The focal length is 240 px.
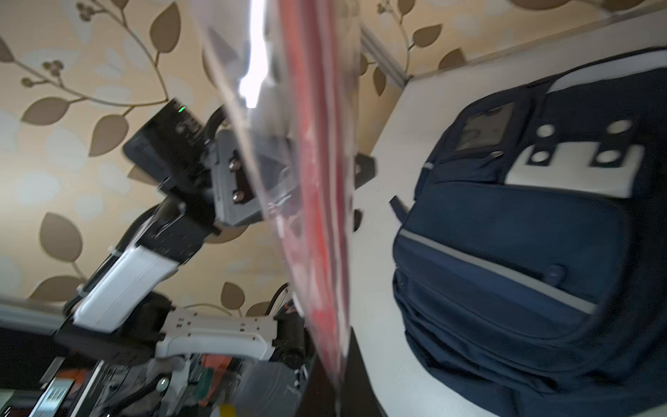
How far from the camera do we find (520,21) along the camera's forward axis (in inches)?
18.78

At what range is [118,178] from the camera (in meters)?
0.599

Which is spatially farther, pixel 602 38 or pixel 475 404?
pixel 602 38

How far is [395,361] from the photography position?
432mm

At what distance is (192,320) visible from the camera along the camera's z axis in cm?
42.5

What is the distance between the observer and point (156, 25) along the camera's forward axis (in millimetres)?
552

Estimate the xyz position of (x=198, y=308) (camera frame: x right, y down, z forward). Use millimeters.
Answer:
(-420, 292, 762)

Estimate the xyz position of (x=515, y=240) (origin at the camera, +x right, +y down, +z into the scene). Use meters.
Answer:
(0.207, 0.034, 0.270)

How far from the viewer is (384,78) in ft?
2.680

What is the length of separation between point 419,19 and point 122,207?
884 millimetres

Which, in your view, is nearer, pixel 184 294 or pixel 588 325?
pixel 588 325

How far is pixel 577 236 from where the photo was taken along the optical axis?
23.3 centimetres

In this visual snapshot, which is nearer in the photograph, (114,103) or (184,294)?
(114,103)

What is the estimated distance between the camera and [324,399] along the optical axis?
0.064 meters

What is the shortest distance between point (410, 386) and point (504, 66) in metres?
0.620

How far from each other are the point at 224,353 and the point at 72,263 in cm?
49.7

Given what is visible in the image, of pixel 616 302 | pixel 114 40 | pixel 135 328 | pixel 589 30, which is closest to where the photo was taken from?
pixel 616 302

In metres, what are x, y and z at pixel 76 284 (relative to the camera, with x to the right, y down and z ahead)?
(-0.655, 0.180, 0.623)

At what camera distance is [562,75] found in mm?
334

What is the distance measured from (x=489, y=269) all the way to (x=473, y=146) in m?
0.215

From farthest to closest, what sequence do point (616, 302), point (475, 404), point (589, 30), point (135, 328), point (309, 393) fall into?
point (589, 30) → point (135, 328) → point (475, 404) → point (616, 302) → point (309, 393)

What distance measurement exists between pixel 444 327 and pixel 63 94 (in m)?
0.847

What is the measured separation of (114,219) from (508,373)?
0.836 m
